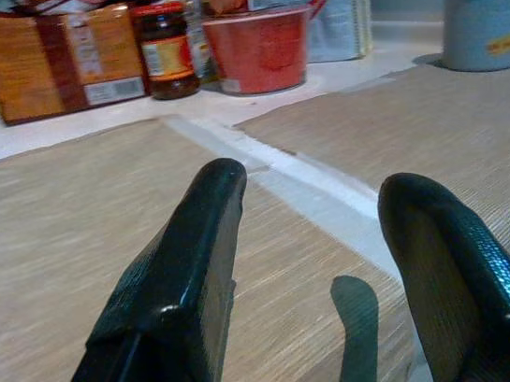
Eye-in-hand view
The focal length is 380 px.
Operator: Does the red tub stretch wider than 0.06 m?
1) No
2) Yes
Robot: 2) Yes
